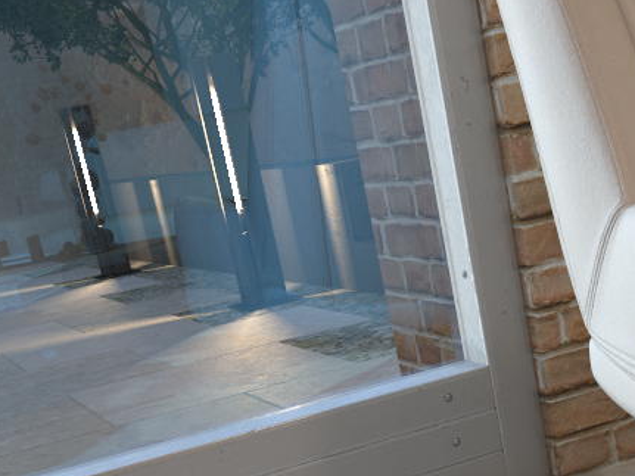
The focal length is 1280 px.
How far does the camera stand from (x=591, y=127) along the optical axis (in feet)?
5.02

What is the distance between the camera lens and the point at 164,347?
203 cm

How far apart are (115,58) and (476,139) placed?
0.56m

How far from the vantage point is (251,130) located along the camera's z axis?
2074mm

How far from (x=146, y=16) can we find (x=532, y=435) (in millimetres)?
885

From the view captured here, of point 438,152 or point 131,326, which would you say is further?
point 438,152

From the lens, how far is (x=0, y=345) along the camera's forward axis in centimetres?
195

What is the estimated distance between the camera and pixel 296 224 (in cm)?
210

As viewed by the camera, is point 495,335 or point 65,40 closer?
point 65,40

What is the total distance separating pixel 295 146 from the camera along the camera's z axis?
2099 mm

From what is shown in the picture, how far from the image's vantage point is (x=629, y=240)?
4.73 ft

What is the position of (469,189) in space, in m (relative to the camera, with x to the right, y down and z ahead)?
(0.24, -0.08, 2.13)

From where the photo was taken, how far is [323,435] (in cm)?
205

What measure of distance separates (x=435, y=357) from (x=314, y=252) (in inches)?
10.8

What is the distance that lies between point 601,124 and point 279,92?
0.69 meters

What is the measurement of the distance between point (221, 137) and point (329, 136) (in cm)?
17

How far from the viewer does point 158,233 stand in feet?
6.65

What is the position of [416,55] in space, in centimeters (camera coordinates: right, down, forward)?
(16, -28, 217)

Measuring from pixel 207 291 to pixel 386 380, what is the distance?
0.33m

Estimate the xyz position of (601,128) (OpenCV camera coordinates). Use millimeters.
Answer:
(327, -125, 1523)

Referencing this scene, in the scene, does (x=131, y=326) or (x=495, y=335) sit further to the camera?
(x=495, y=335)
